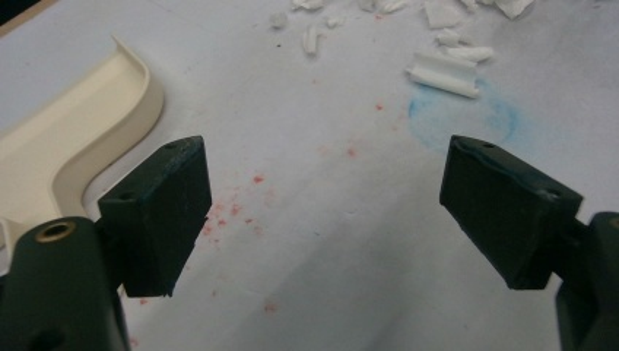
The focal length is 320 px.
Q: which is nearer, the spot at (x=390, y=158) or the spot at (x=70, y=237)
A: the spot at (x=70, y=237)
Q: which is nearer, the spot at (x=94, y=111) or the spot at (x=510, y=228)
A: the spot at (x=510, y=228)
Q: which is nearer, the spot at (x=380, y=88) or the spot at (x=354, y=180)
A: the spot at (x=354, y=180)
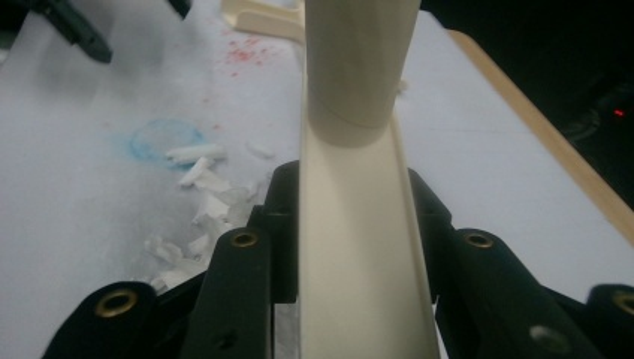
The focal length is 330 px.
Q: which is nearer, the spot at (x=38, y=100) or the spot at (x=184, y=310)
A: the spot at (x=184, y=310)
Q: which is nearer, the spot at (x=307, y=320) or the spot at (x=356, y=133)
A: the spot at (x=307, y=320)
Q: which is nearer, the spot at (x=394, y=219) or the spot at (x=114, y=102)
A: the spot at (x=394, y=219)
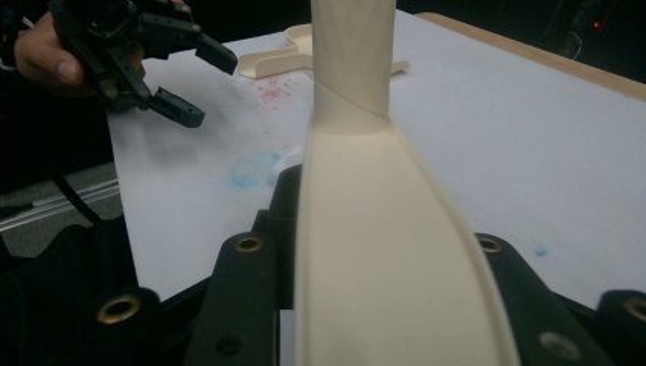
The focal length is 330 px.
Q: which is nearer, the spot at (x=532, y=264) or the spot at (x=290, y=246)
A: the spot at (x=290, y=246)
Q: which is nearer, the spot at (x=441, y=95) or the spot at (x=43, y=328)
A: the spot at (x=43, y=328)
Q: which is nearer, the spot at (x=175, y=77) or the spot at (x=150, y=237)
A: the spot at (x=150, y=237)
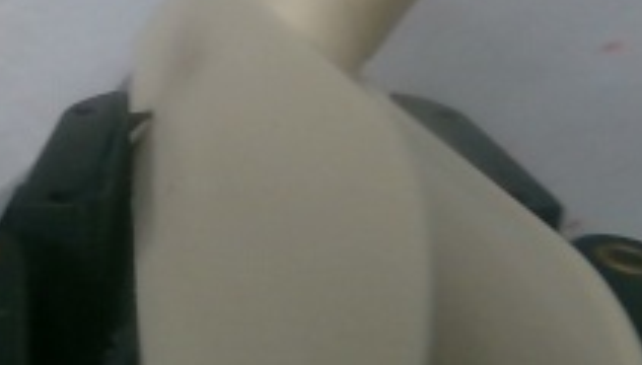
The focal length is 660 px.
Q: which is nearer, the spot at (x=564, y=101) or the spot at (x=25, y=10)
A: the spot at (x=564, y=101)
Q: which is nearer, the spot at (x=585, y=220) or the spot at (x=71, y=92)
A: the spot at (x=585, y=220)
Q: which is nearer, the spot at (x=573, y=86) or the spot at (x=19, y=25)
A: the spot at (x=573, y=86)
